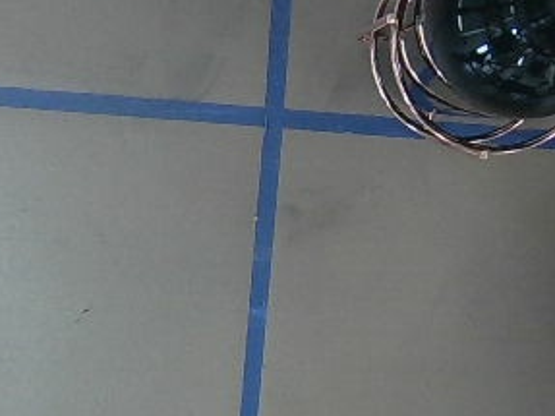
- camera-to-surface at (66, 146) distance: 47 cm
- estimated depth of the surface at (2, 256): 48 cm
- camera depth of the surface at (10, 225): 47 cm
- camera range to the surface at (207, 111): 47 cm
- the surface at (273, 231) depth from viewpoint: 48 cm
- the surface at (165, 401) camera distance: 49 cm
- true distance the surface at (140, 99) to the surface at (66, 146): 5 cm
